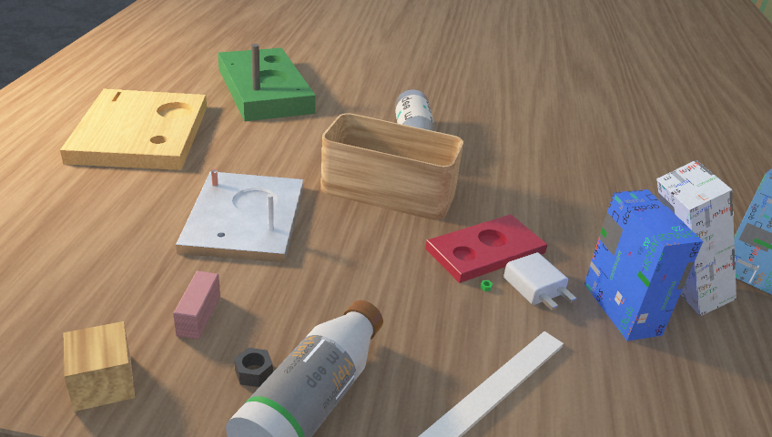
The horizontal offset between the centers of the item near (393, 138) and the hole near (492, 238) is 13.6 cm.
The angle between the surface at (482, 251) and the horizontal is 0°.
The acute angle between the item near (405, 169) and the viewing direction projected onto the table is 76°.
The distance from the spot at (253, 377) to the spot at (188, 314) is 7.5 cm.
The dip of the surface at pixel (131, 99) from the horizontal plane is 0°.
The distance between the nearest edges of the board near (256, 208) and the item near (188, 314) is 5.1 cm.
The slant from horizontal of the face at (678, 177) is 26°.
